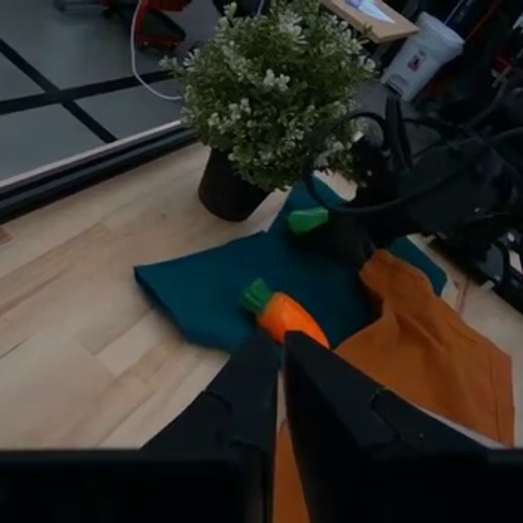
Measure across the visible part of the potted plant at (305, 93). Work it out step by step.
Actual size ≈ 16.3 cm
Edges: (189, 124), (371, 76)
Size in the image = √((371 − 189)² + (124 − 76)²) = 188 px
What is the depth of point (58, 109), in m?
2.08
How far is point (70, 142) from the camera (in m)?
1.97
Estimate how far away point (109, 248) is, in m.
0.42
